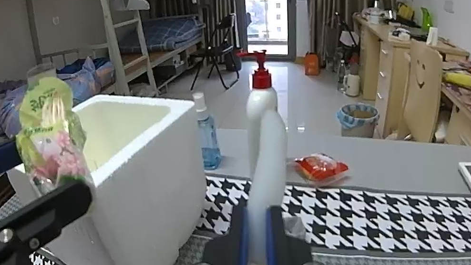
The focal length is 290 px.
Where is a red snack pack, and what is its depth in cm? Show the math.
Pixel: (319, 170)
Edge pixels: (297, 170), (346, 165)
Size in pixels = sqrt((346 - 297)^2 + (170 - 165)^2) = 49 px
Actual size ≈ 7.9 cm
Distance = focal length * actual size / size in pixels = 290 * 7.9 / 49 = 46.8 cm
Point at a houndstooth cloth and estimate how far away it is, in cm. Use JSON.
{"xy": [374, 215], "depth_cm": 37.5}
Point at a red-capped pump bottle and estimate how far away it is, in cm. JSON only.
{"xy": [261, 96], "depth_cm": 39.1}
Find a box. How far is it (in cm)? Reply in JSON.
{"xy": [145, 158], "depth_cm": 24.8}
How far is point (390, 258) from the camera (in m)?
0.308
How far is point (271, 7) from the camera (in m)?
3.720
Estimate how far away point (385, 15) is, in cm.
252.5
